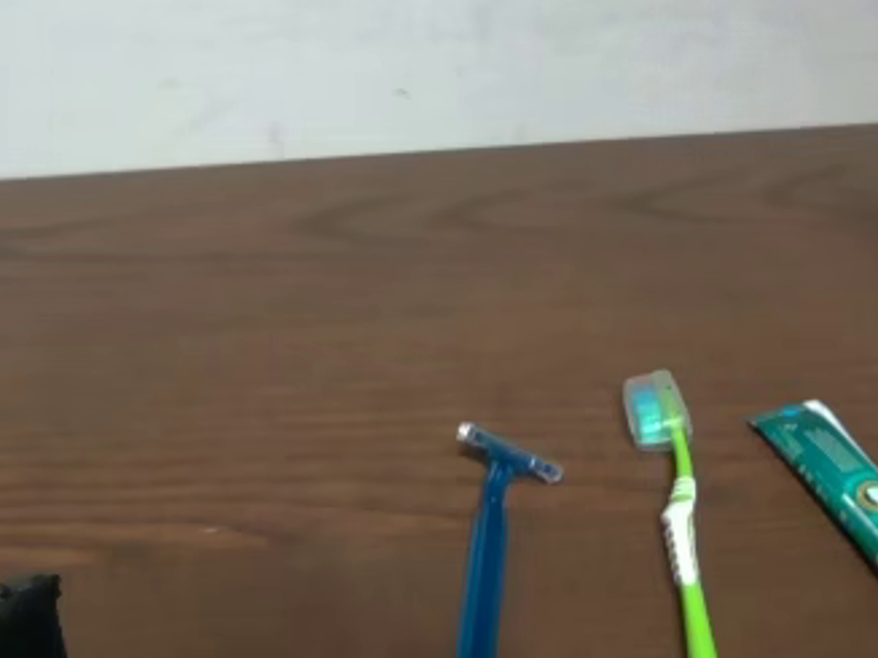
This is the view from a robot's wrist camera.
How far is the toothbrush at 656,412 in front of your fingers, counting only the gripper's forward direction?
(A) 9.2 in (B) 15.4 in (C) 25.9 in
(A)
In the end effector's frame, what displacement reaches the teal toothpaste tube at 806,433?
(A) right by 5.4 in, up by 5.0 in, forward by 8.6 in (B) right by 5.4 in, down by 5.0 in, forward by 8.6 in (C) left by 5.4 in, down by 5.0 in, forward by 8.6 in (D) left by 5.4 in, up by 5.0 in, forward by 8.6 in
(B)
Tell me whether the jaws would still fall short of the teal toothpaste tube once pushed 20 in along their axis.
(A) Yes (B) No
(B)
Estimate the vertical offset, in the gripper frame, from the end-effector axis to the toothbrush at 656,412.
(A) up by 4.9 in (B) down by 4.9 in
(B)
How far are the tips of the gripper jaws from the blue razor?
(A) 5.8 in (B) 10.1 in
(B)
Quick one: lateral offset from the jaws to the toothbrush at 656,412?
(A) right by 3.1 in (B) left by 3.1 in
(A)
